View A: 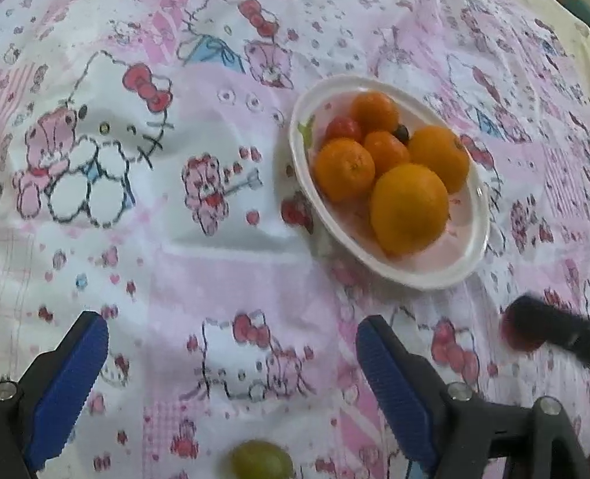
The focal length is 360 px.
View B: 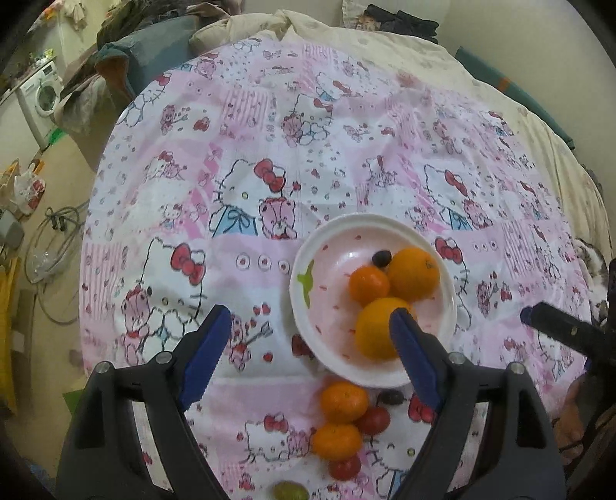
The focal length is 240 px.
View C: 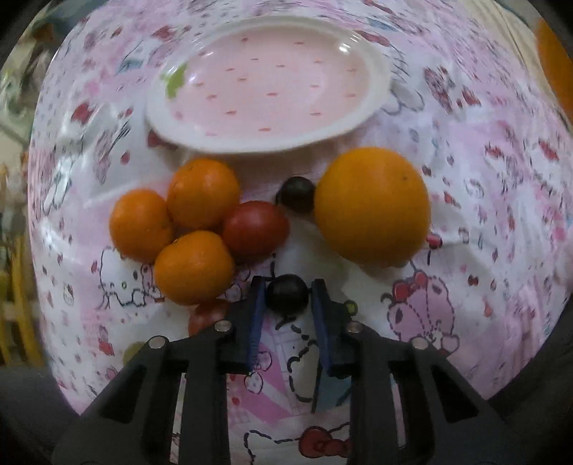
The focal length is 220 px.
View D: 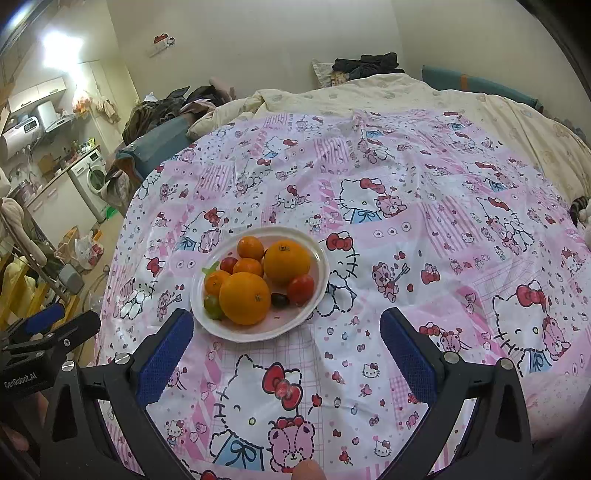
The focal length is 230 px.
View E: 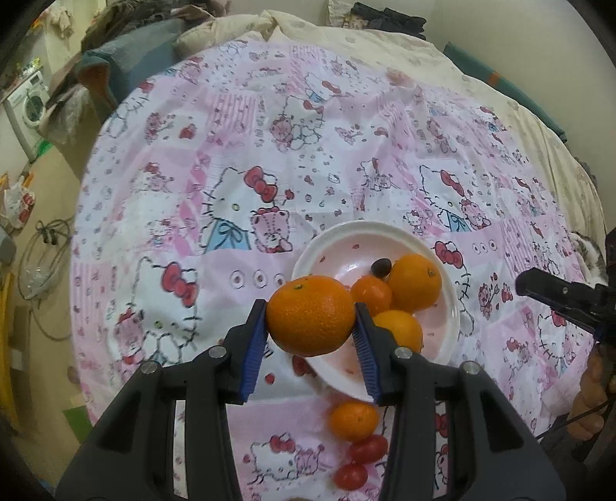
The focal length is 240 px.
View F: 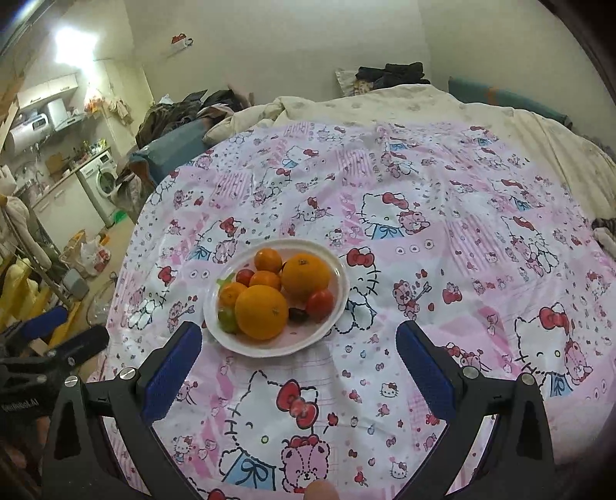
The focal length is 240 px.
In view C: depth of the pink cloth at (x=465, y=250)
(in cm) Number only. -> 10.8
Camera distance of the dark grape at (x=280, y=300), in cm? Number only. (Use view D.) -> 28.3
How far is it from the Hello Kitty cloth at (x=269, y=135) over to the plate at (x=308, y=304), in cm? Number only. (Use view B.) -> 28.0
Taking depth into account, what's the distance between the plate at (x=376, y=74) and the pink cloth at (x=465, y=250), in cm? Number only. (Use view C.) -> 14.9
